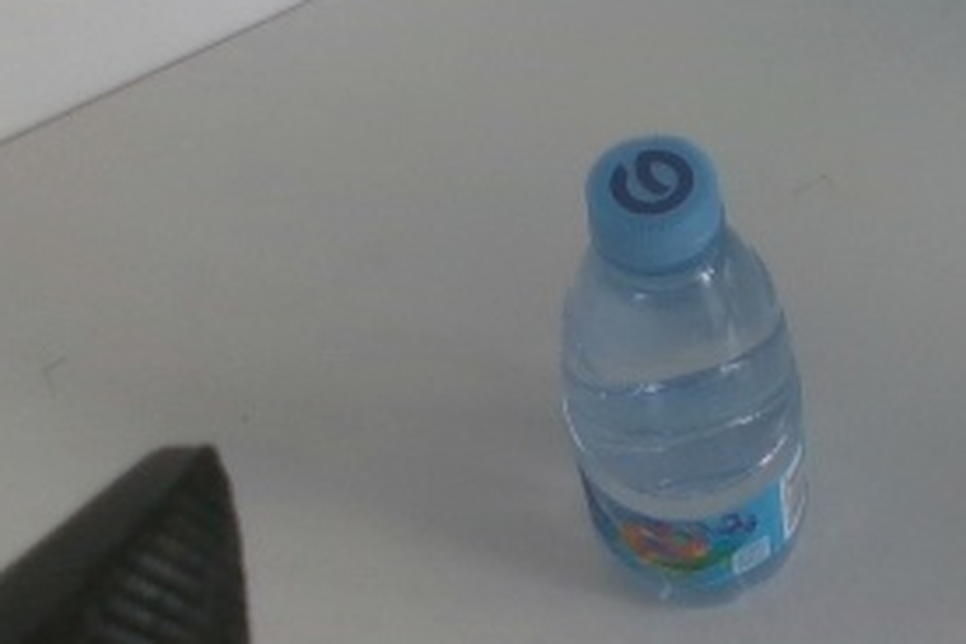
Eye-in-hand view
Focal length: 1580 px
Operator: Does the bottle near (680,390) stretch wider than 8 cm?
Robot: nope
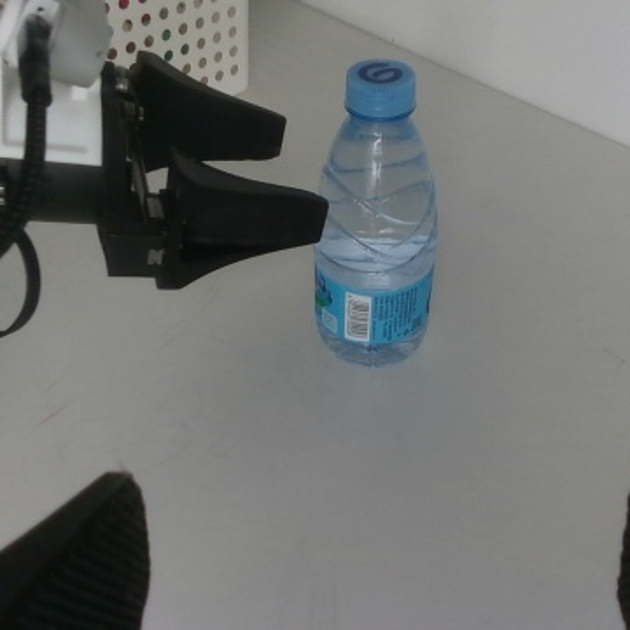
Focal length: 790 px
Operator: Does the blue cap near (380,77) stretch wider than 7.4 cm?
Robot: nope
